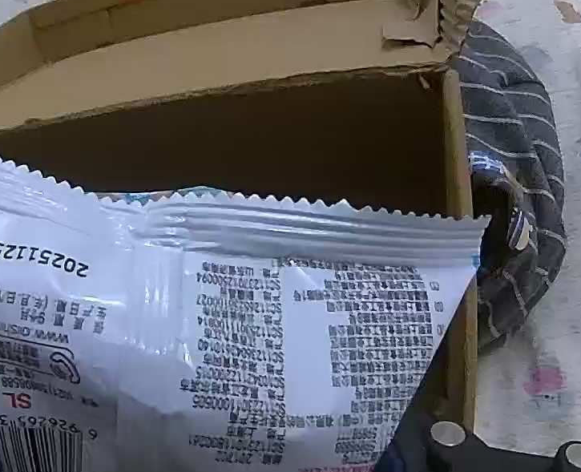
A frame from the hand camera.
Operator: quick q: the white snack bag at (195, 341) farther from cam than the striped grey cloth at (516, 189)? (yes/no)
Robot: No.
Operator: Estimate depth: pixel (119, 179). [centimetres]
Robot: 21.5 centimetres from the camera.
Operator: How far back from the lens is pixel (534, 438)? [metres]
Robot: Approximately 0.191 metres.
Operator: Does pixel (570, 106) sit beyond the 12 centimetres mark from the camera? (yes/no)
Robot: Yes.
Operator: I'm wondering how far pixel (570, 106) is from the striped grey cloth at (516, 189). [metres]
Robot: roughly 0.106 metres
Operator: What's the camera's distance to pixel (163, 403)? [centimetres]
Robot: Looks like 7.1 centimetres.
